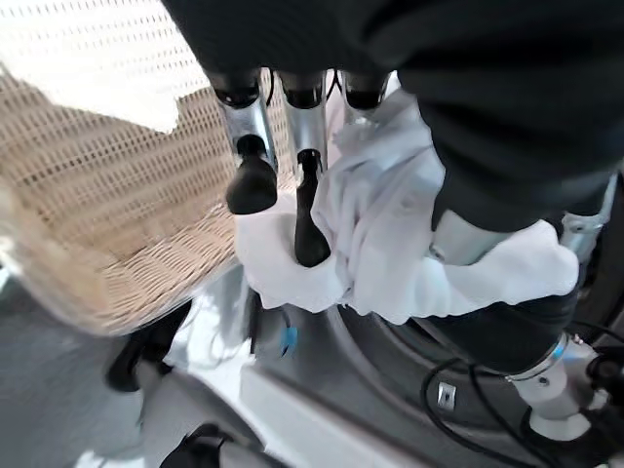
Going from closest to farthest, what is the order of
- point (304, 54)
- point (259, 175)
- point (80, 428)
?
point (304, 54), point (259, 175), point (80, 428)

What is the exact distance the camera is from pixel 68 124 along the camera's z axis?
274mm

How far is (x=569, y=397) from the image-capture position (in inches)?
8.49

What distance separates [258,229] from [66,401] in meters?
0.721

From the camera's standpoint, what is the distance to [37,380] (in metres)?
0.558

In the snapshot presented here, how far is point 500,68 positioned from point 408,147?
0.069 m

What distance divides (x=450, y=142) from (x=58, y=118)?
340mm

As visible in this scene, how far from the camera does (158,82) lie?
308 mm

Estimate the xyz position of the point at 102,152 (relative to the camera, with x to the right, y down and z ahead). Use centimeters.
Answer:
(-21.2, -9.7, 30.0)

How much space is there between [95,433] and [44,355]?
228 mm

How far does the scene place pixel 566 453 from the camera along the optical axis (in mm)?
229

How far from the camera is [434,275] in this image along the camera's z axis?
4.79 inches

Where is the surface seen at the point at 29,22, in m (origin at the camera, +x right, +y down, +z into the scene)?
(-0.222, -0.176, 0.228)

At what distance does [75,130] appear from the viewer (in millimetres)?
279

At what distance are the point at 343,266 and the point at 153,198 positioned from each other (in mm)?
299

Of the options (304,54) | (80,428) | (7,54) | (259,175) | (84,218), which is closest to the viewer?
(304,54)

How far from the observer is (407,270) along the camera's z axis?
4.66 inches

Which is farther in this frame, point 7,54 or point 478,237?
point 7,54

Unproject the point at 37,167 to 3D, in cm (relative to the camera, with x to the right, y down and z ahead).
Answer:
(-25.0, -7.5, 27.1)

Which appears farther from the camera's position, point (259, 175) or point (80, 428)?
point (80, 428)

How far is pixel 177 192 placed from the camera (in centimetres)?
36.4

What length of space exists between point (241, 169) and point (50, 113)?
0.265 m
